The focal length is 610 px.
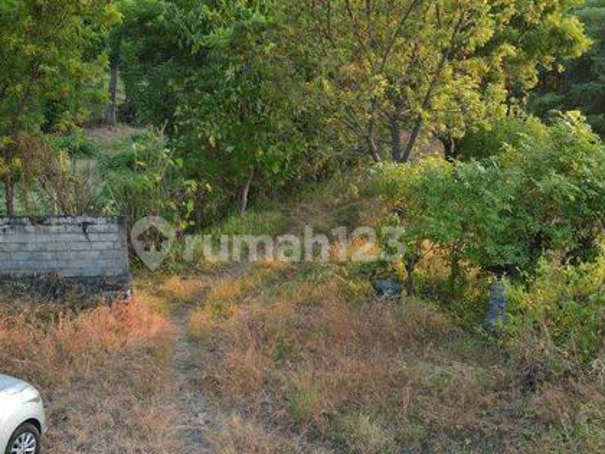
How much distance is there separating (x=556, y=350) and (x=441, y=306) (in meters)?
2.19

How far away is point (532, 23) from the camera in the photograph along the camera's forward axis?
1177 cm

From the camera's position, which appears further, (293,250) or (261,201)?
(261,201)

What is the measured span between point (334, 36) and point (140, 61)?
13.4ft

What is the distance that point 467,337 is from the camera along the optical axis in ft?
22.9

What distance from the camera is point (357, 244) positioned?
9954 mm

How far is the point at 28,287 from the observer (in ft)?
25.2

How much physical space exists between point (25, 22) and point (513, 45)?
8.90 metres

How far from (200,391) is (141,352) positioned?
1.01 meters

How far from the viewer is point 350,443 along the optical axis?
16.7 ft

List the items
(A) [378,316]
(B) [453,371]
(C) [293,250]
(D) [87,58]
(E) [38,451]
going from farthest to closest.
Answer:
(D) [87,58]
(C) [293,250]
(A) [378,316]
(B) [453,371]
(E) [38,451]

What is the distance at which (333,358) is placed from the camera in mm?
6392

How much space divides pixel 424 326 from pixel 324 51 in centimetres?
509

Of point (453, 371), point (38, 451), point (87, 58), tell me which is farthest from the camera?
point (87, 58)

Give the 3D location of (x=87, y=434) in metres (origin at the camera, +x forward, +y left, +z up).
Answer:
(5.23, 1.90, -1.83)

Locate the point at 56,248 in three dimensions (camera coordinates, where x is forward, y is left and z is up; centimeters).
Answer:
(768, 316, -28)

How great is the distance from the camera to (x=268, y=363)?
6.34 meters

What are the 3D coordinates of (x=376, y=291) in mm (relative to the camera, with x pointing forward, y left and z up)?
(8096, -970, -860)

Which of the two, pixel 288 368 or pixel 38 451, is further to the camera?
pixel 288 368

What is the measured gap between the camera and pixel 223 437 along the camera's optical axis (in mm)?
5164

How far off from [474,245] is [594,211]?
142 centimetres

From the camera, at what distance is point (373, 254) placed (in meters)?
9.35

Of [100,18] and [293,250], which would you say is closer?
[100,18]
